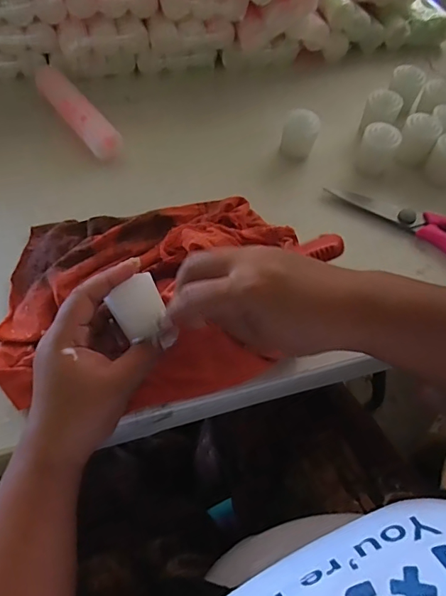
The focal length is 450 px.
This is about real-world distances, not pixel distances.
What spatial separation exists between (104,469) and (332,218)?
0.389 metres

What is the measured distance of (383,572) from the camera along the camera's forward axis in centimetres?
21.5

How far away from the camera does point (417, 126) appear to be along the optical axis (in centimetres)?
48.0

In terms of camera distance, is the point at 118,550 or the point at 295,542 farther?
the point at 118,550

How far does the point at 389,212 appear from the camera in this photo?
18.14 inches

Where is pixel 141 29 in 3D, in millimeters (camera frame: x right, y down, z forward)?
(-96, -315, 530)

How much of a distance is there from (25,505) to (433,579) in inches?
9.00

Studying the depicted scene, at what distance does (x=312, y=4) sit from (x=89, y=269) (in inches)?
16.56

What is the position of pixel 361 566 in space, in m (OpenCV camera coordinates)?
(0.068, 0.132, 0.222)

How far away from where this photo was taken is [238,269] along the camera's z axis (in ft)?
0.891

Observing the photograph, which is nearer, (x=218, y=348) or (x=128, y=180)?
(x=218, y=348)

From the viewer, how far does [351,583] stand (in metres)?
0.214

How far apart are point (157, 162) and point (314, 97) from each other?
0.215m

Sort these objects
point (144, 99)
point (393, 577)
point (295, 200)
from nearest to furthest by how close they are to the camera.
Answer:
point (393, 577) → point (295, 200) → point (144, 99)

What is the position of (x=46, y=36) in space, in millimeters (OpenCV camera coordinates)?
(-204, -302, 521)

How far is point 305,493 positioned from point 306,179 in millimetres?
323

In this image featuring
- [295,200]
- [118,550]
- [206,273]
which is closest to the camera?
[206,273]

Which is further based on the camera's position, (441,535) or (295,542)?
(295,542)

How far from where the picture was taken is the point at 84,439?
289 millimetres

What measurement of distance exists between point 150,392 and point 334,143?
35.3cm

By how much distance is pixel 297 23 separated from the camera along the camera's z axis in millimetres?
555

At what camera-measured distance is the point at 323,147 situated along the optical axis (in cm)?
50.6

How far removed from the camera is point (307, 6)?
53.7 centimetres
